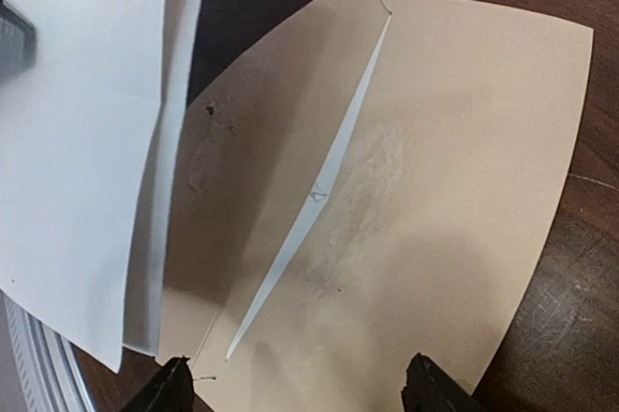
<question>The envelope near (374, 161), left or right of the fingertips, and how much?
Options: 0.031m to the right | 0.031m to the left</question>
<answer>0.031m to the right</answer>
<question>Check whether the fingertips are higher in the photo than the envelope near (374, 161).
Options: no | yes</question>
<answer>no</answer>
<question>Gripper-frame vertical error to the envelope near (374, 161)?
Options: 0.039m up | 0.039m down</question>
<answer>0.039m up</answer>
